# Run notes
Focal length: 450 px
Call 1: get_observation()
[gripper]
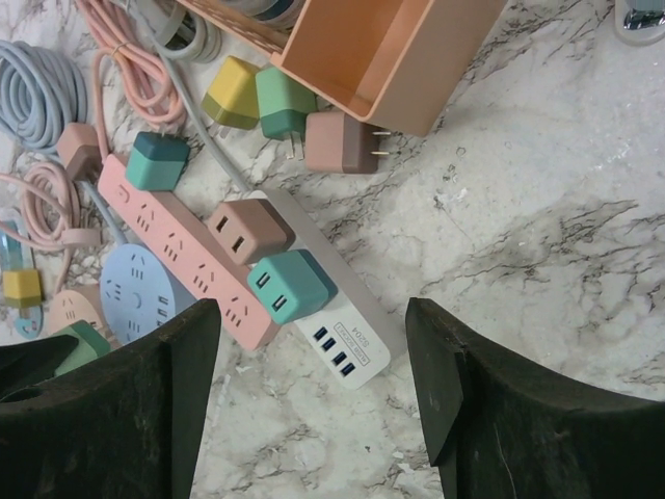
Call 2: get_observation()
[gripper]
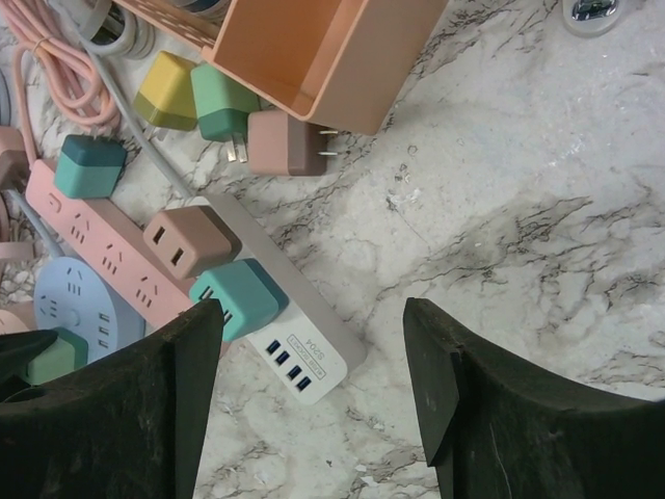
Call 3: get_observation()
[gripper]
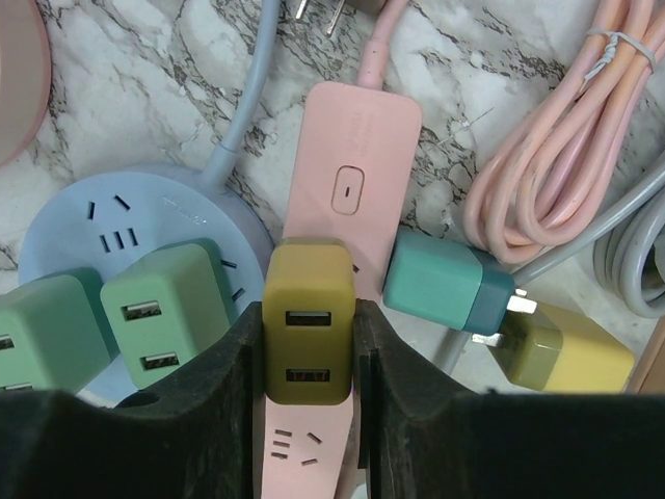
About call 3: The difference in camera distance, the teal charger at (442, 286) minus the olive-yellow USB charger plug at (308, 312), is 4.4 centimeters.
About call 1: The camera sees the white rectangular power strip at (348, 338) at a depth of 30.9 centimeters.
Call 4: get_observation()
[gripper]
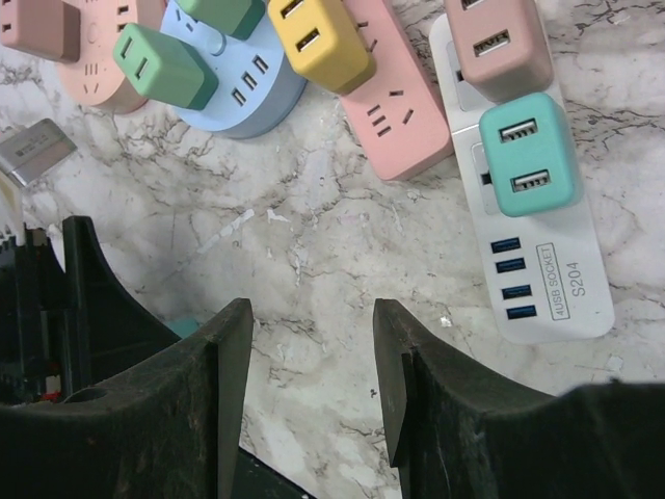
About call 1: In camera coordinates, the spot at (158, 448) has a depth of 9.4 centimeters.
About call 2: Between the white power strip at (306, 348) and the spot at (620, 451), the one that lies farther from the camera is the white power strip at (306, 348).
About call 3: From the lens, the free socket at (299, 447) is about 20.5 centimeters away.
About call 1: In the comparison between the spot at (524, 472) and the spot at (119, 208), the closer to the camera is the spot at (524, 472).
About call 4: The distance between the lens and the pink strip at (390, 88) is 22.7 centimeters.
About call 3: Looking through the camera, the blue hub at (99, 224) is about 18.1 centimeters away.
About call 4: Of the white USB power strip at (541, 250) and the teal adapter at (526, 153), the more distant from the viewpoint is the white USB power strip.
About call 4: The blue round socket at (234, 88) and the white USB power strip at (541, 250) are 19.8 centimeters apart.
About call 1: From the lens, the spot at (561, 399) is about 6.5 centimeters away.
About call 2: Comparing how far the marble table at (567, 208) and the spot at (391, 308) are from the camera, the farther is the spot at (391, 308).
